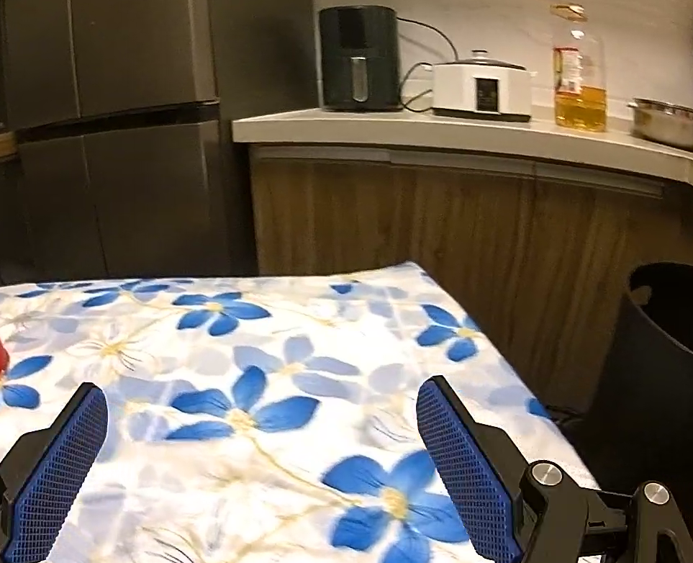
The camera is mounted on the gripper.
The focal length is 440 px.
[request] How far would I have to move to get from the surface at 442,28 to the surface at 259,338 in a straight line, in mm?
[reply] 1215 mm
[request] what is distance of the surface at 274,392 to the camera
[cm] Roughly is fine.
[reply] 31 cm
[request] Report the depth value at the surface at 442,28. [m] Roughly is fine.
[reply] 1.18 m
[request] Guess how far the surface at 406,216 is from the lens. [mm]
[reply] 898 mm
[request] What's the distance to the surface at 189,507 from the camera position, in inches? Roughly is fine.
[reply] 8 in
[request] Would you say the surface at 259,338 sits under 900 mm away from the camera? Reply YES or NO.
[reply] YES
